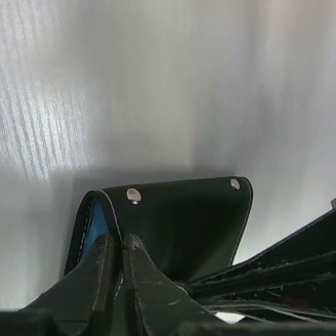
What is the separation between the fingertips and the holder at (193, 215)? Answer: around 4.9 cm
